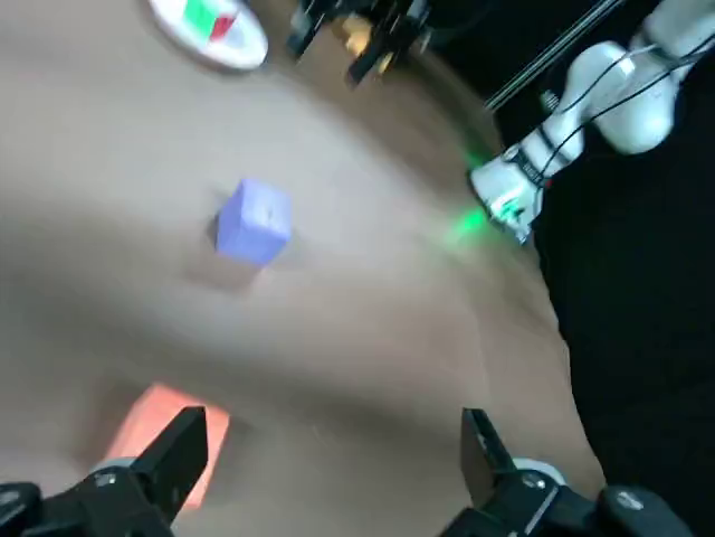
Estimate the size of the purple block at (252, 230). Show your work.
True size ≈ 9.0 cm
Opposite edges: (242, 261), (267, 185)
Size in pixels = √((267 - 242)² + (261 - 185)²) = 80 px
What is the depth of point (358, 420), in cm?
48.6
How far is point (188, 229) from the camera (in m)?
0.47
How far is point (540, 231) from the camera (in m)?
1.13
